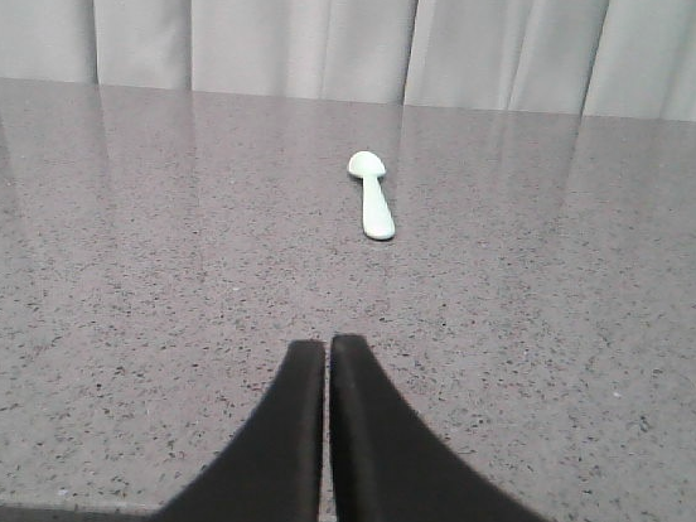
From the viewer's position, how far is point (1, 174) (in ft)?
1.64

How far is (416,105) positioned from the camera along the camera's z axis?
2.644 ft

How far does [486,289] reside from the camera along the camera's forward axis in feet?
1.27

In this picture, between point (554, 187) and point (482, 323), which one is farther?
point (554, 187)

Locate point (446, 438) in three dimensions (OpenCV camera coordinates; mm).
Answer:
(41, 74, 273)

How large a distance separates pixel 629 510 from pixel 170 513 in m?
0.23

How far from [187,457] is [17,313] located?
14.3cm

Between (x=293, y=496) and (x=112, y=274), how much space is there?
0.33 m

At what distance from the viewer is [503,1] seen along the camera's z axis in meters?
0.76

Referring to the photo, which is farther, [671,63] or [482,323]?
[671,63]

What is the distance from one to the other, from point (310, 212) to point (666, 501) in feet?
0.97

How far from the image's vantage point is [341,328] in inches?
13.33

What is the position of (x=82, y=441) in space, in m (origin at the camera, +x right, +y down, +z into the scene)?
(-0.105, 0.072, 0.254)

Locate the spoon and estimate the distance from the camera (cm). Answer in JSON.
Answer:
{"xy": [371, 192], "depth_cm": 49.4}

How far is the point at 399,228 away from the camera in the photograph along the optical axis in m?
0.46

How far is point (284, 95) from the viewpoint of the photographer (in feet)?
2.66

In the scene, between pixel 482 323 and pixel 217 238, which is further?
pixel 217 238

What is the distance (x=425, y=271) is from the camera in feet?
1.32
